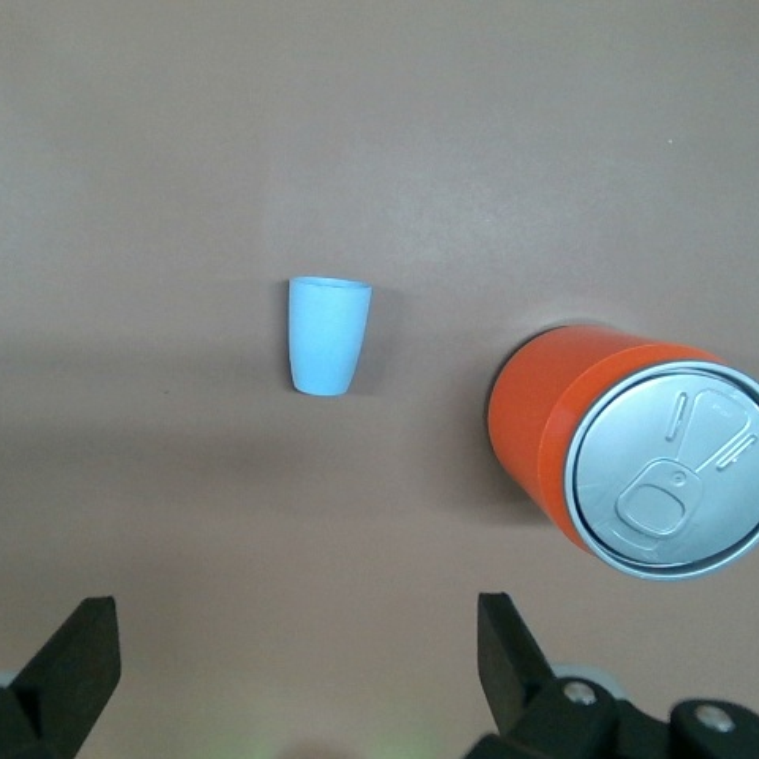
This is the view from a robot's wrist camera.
What is the lateral distance, with direction, from the gripper tips to the grey pull-tab lid at 650,460?
(A) left 23.4 centimeters
(B) right 23.4 centimeters
B

I'd like the distance from the camera to the grey pull-tab lid at 650,460.
(A) 67.3 centimeters
(B) 43.2 centimeters
(C) 27.7 centimeters
(D) 104.8 centimeters
B

